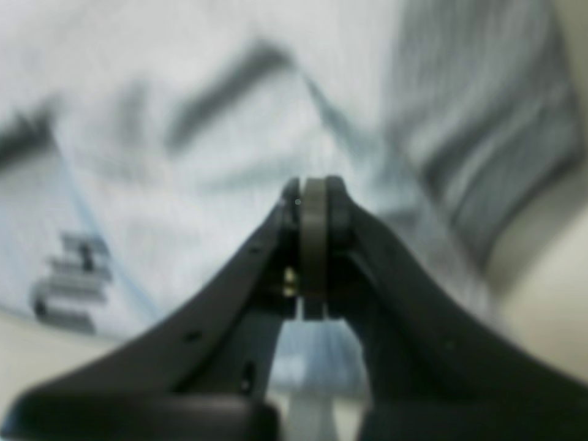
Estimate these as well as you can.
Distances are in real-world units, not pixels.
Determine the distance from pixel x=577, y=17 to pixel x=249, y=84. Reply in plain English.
They're about 17.2 cm apart.
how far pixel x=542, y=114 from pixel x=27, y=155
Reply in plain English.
approx 28.9 cm
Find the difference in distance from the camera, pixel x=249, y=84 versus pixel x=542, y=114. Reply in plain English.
Around 4.2 cm, I think.
